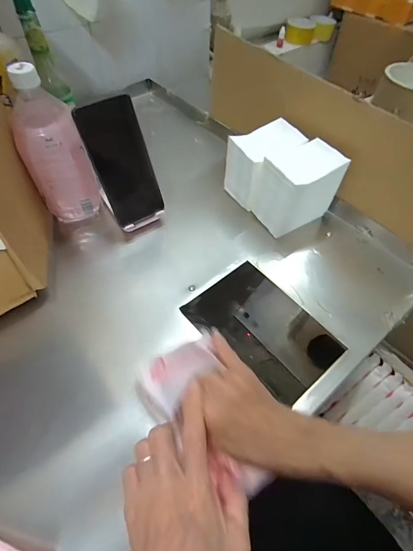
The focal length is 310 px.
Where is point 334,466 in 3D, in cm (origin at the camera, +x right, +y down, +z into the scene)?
(11.3, 16.8, 27.0)

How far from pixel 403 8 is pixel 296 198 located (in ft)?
2.95

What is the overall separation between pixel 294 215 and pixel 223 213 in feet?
0.41

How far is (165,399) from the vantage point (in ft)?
0.97

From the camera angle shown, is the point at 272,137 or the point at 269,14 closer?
the point at 272,137

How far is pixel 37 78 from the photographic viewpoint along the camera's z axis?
1.162 feet

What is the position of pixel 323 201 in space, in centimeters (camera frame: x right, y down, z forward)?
(17.6, -11.1, 46.2)

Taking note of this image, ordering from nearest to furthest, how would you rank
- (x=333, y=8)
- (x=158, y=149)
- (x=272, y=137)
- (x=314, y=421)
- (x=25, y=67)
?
(x=314, y=421)
(x=25, y=67)
(x=272, y=137)
(x=158, y=149)
(x=333, y=8)

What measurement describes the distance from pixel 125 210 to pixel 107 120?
0.12 metres

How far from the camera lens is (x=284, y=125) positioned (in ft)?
1.53

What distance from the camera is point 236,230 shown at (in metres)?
0.50

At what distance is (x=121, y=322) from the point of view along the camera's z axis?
49.5 cm

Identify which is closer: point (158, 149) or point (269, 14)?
point (158, 149)

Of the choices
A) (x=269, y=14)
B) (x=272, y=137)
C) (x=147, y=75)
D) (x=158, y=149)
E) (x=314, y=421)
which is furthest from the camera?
(x=269, y=14)

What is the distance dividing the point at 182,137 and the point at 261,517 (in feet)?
2.17

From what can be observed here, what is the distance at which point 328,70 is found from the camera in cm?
109.9

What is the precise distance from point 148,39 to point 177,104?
0.472ft

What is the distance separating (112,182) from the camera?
0.42 m

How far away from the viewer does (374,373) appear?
0.40m

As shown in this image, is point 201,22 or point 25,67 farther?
point 201,22

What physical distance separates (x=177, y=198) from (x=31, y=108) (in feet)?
0.77

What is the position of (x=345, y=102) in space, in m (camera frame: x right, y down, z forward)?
(0.180, -0.225, 0.398)

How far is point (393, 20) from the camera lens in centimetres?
89.0
